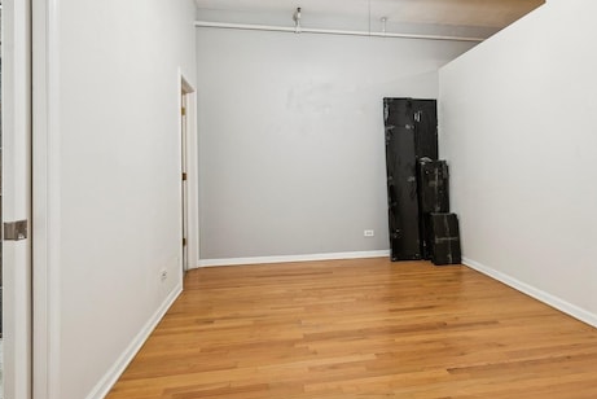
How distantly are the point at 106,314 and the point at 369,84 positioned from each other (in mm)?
3725

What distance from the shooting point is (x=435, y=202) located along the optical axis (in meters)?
4.27

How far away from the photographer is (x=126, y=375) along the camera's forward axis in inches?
83.8

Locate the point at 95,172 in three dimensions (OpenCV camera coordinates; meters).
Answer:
(-0.97, -0.14, 1.82)

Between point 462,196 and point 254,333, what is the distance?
283cm

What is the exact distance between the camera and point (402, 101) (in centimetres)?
435

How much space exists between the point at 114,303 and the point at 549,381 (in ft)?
7.66

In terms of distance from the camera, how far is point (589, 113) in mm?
2278

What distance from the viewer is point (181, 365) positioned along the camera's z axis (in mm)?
2199

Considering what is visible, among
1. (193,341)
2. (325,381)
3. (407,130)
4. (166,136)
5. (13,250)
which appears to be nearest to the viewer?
(13,250)

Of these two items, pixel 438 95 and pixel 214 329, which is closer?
pixel 214 329

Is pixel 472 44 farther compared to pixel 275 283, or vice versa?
pixel 472 44

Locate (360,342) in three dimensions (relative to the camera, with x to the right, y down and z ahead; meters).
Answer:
(0.41, 0.91, 2.34)

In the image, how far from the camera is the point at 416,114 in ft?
14.3

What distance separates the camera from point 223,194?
14.5 feet

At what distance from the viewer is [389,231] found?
4.48m

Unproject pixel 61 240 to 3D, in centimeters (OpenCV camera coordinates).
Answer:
(-94, 15, 155)

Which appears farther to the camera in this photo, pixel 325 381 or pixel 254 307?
pixel 254 307

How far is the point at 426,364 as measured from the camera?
6.65ft

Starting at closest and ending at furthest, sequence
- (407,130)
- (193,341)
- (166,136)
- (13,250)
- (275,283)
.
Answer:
(13,250) → (193,341) → (166,136) → (275,283) → (407,130)

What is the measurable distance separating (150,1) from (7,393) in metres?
2.44

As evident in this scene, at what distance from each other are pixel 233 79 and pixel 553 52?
130 inches

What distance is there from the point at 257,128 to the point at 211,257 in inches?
64.4
